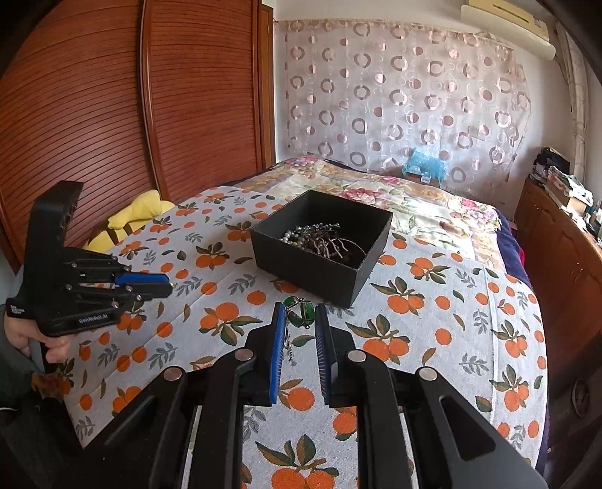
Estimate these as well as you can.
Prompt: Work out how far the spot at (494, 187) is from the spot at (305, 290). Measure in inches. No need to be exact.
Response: about 82 in

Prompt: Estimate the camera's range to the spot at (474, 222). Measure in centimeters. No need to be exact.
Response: about 94 cm

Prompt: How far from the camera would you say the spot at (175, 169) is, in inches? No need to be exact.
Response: about 34 in

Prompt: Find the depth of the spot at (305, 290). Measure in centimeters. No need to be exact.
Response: about 25 cm

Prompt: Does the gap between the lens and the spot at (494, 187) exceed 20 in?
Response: yes

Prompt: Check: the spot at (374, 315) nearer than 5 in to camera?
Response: no

